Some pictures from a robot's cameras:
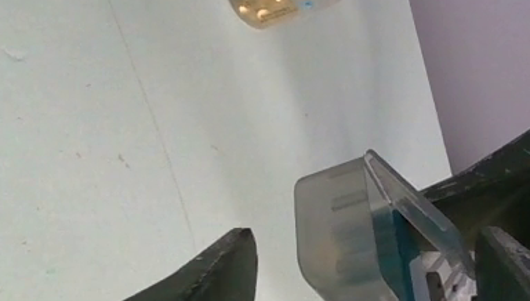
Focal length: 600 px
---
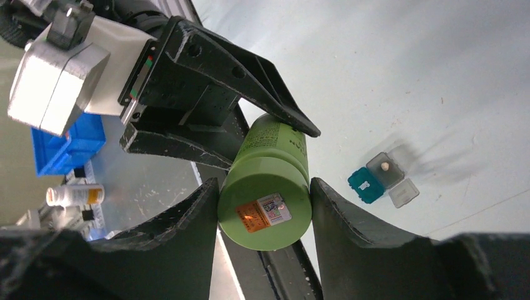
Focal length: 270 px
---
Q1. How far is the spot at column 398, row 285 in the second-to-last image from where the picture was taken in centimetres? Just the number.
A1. 14.9

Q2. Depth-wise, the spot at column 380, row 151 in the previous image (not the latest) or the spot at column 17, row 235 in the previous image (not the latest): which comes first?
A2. spot at column 17, row 235 in the previous image (not the latest)

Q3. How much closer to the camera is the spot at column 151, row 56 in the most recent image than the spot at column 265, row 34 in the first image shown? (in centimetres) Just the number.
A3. 28.9

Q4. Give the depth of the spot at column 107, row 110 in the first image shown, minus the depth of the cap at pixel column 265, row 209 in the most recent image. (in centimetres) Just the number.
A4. 19.6

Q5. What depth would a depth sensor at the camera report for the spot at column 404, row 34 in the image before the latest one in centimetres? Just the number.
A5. 66.0

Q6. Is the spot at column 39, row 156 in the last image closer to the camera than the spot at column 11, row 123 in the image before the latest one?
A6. No

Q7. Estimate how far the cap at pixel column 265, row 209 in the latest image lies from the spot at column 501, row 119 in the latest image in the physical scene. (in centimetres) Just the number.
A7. 28.9

